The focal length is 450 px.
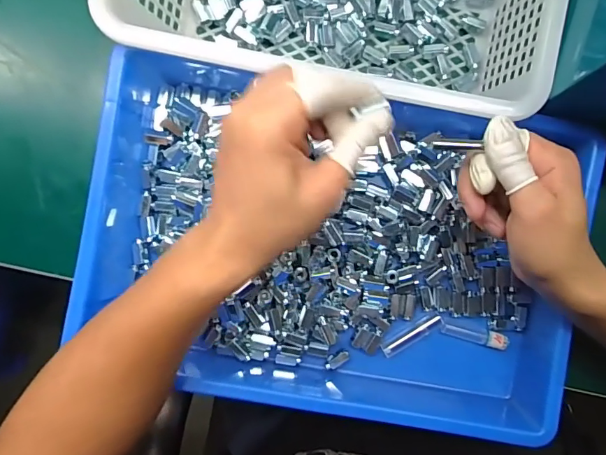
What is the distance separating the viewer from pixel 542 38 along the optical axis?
301mm

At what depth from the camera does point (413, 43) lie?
380 millimetres

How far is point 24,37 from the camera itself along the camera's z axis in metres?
0.419

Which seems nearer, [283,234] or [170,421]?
[283,234]

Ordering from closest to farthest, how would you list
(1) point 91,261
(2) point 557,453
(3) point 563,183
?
(3) point 563,183 → (1) point 91,261 → (2) point 557,453

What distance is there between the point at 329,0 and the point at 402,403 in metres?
0.353

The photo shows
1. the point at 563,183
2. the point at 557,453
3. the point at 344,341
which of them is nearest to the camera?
the point at 563,183

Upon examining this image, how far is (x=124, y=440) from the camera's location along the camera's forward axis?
11.58 inches

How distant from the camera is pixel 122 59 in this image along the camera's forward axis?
344mm

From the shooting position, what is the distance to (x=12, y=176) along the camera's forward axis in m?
0.417

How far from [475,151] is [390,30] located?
169 mm

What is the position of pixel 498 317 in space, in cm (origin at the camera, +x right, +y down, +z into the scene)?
(17.0, 7.8, 37.1)

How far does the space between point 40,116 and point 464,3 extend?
0.375 m

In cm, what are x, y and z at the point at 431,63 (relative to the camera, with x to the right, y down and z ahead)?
(11.2, -14.2, 38.2)

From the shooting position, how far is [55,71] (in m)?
0.417

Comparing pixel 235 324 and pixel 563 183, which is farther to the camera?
pixel 235 324

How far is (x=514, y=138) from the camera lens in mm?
249

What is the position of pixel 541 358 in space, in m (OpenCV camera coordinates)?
(0.205, 0.113, 0.362)

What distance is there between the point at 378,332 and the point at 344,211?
0.353ft

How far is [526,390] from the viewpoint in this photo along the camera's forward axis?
36.0 centimetres

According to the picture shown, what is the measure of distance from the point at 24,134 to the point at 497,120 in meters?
0.383

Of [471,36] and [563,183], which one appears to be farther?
[471,36]

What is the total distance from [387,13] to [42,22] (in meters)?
0.294
